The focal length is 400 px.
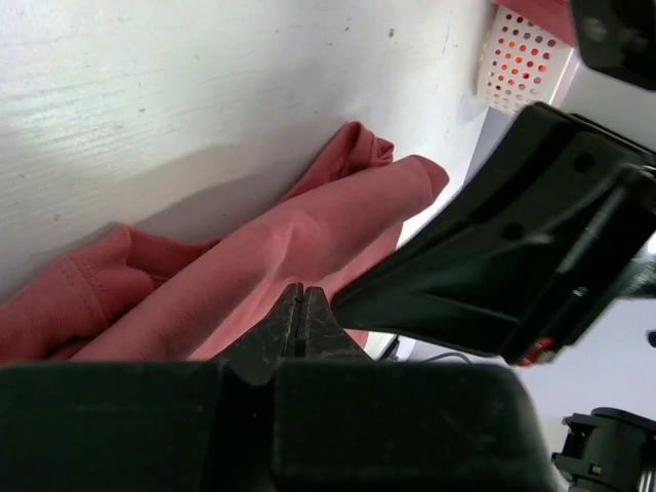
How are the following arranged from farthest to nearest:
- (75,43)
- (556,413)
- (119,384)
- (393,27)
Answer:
(556,413) → (393,27) → (75,43) → (119,384)

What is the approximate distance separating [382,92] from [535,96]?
235mm

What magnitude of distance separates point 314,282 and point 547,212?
0.321 feet

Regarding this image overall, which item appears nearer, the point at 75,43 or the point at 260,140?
the point at 75,43

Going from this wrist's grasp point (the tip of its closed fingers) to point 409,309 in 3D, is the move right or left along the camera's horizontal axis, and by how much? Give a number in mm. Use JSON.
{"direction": "right", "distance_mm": 45}

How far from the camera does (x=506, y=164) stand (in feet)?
0.543

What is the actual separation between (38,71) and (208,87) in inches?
2.32

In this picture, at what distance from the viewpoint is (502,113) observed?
0.628 meters

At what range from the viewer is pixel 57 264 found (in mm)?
124

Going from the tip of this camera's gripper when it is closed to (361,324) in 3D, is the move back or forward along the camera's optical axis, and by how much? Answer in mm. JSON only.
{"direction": "forward", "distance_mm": 28}

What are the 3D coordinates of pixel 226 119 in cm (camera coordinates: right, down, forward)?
(-3.9, -5.4, 16.5)

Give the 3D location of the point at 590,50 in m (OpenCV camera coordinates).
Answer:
(0.109, -0.080, 0.161)

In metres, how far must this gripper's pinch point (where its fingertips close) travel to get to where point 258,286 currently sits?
0.021

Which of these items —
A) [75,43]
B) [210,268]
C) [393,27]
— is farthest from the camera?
[393,27]

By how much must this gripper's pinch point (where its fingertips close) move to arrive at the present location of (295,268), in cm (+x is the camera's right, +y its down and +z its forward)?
(-0.5, -0.9, 2.1)

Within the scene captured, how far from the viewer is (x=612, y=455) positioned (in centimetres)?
39.2

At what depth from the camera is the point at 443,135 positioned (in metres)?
0.448

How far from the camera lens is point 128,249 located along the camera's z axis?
0.142 metres

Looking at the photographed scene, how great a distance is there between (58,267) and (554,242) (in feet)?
0.578

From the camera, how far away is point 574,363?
0.756 metres

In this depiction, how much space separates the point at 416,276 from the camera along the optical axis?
0.542 ft

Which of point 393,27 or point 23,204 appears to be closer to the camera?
point 23,204

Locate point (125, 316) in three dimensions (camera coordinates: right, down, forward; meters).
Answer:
(-0.062, 0.021, 0.128)

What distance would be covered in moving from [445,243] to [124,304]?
12.3cm

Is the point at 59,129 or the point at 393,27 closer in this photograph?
the point at 59,129

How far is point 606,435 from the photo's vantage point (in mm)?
407

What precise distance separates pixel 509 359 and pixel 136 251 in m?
0.166
